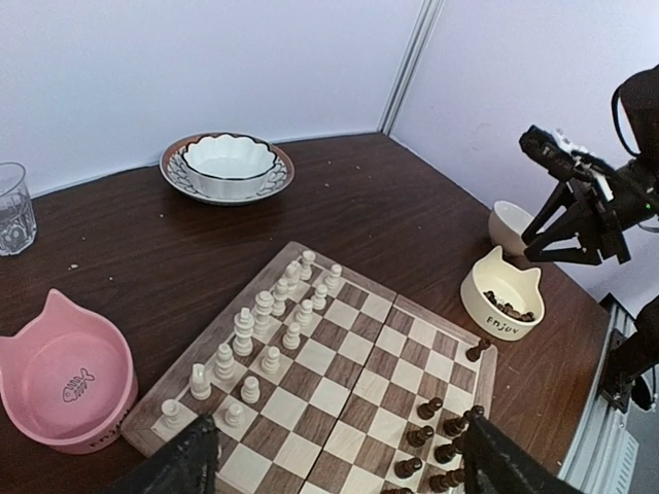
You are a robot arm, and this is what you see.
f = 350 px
(1) side-to-side offset of the board at pixel (327,422) from fingertips
Report lengths in millimetres. No need to be exact. Use signs: + is left.
Solution: +12
(2) Looking at the gripper, is the pale chessmen at pixel (243,321) off to its left or its right?
Solution: left
(3) How far in the gripper's pointing direction does the board at pixel (327,422) lie beyond the fingertips (millimetres)? No need to be exact.
Solution: 123
